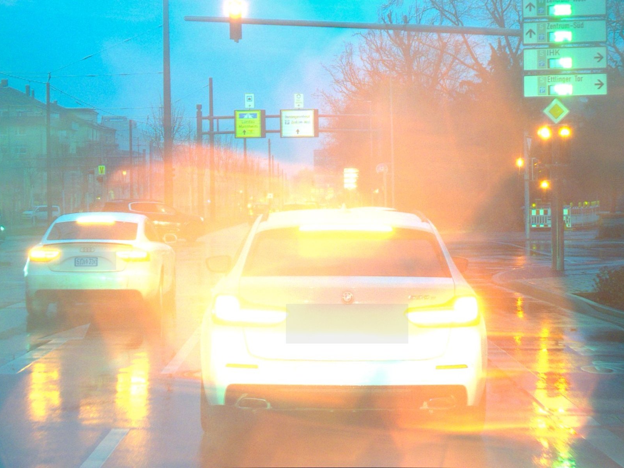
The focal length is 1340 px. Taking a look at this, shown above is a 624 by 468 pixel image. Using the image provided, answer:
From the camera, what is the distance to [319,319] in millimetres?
7596

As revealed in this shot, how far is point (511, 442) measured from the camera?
7540 mm

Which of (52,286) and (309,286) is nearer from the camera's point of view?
(309,286)

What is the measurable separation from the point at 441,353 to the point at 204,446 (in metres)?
1.44

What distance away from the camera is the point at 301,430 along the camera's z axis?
7.53 meters

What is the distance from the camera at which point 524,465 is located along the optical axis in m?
7.51

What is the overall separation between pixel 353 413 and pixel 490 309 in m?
0.97

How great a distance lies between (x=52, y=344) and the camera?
17.4 m

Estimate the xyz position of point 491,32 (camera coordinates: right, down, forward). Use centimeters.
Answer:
(386, -430, 2862)

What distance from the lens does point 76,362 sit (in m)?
17.4

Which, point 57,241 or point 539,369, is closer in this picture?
point 539,369

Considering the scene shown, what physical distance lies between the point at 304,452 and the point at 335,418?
25 centimetres

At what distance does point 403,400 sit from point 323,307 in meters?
0.69

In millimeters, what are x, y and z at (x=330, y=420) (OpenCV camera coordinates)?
(104, 1048, 7556)

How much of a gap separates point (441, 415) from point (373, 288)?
0.81 m

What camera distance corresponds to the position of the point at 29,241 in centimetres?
1747

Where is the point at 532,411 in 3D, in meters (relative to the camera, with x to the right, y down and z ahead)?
(1.26, 1.00, 7.60)

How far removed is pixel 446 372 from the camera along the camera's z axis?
298 inches

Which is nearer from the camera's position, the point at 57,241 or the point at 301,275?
the point at 301,275

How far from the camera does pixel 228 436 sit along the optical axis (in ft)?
24.8

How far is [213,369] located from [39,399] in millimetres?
10264
